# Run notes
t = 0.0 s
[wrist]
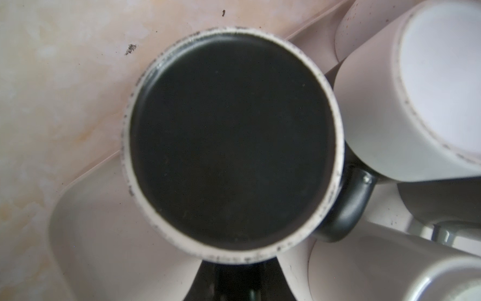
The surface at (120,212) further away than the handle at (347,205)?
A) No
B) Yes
B
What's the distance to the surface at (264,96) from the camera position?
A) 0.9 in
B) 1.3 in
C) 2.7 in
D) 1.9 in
C
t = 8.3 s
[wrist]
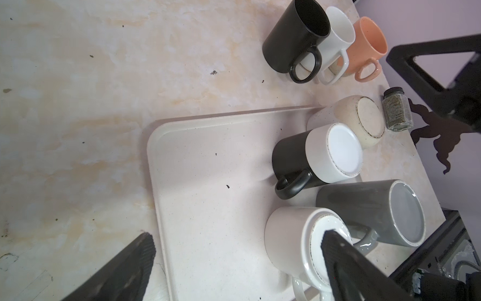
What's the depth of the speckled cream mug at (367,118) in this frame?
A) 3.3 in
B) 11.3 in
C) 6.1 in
B
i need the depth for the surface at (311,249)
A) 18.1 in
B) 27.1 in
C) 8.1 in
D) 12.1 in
C
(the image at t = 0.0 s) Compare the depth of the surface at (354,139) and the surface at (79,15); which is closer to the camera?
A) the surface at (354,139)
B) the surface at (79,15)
A
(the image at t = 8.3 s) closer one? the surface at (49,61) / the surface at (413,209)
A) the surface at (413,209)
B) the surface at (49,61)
B
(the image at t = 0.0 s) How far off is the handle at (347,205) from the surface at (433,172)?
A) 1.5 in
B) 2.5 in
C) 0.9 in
A
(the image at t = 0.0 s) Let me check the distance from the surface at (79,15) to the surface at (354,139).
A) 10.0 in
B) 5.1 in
A
